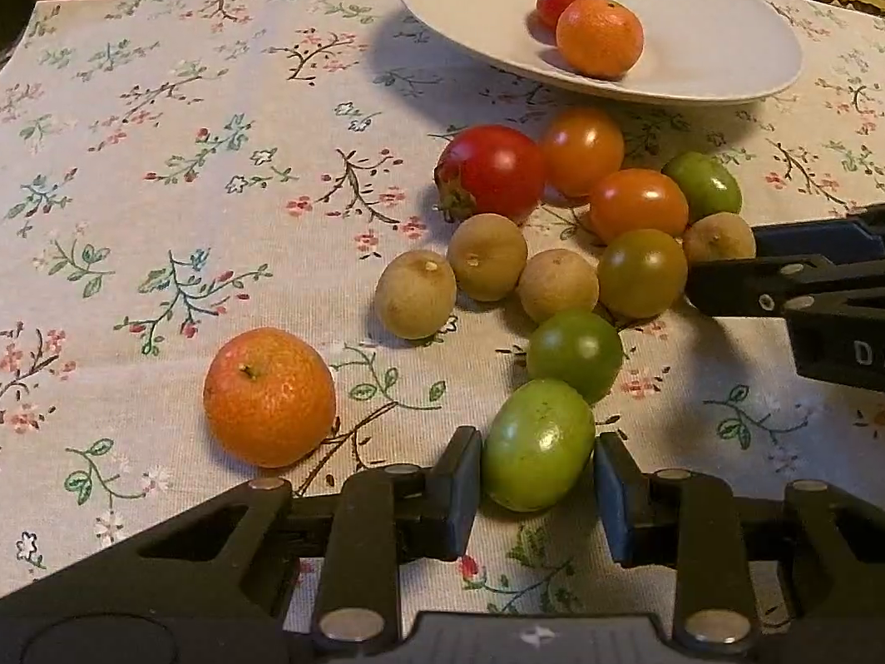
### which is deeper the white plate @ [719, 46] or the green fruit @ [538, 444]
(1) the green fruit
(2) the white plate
(2) the white plate

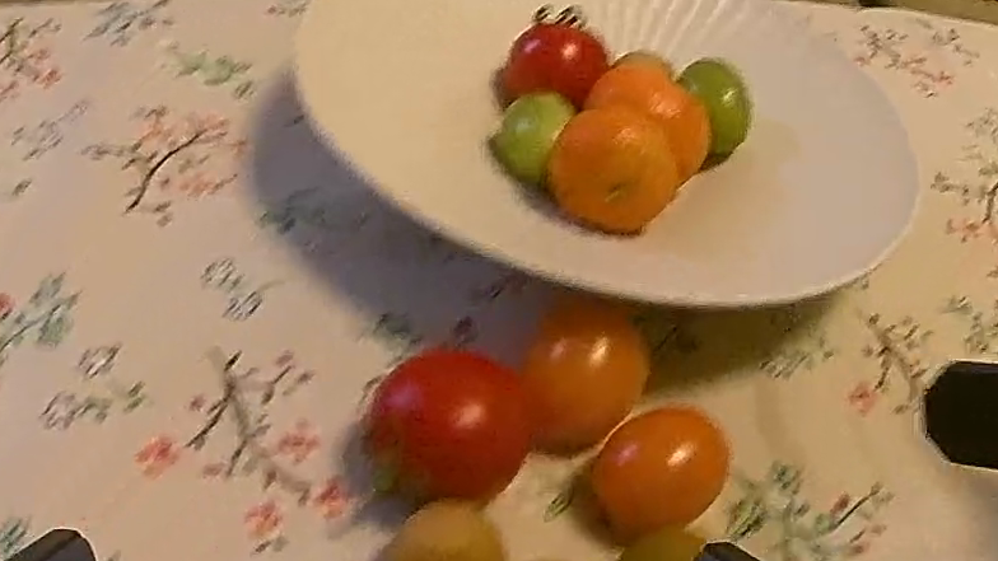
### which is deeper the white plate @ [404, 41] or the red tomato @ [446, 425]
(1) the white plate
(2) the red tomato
(1) the white plate

